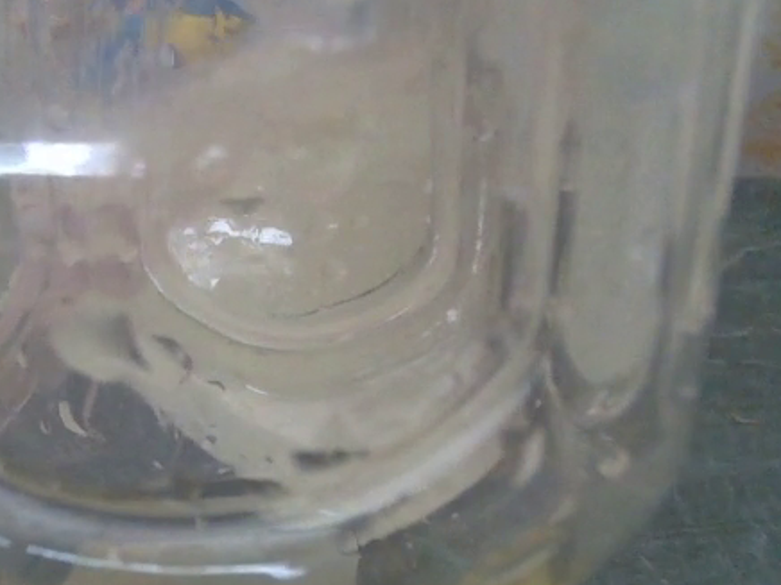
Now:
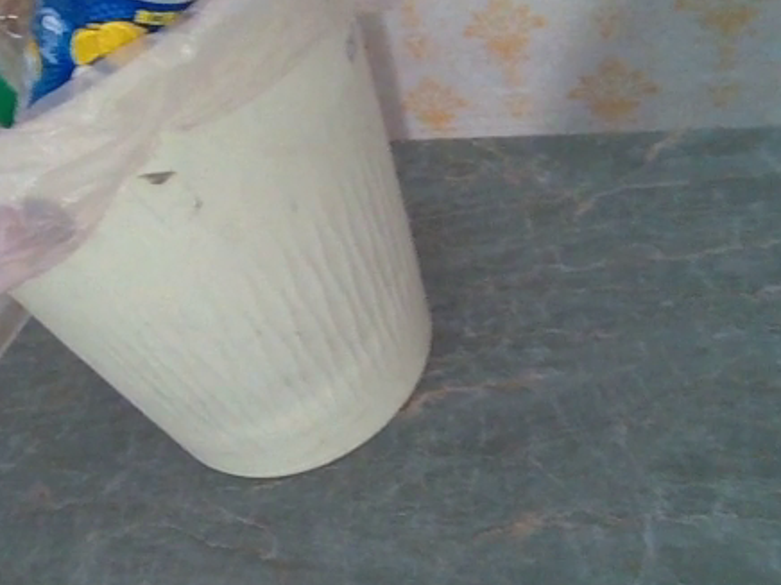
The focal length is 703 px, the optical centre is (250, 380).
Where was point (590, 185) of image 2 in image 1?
[736, 237]
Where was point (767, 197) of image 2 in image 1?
out of view
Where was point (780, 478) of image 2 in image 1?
out of view
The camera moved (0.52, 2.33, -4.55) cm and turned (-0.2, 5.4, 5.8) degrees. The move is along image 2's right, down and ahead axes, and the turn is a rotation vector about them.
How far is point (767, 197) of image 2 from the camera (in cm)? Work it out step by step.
Match in image 1: out of view, so can't triangulate
Depth by eye: about 45.5 cm
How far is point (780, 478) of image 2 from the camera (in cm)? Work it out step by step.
Match in image 1: out of view, so can't triangulate
Depth by eye: about 35.5 cm
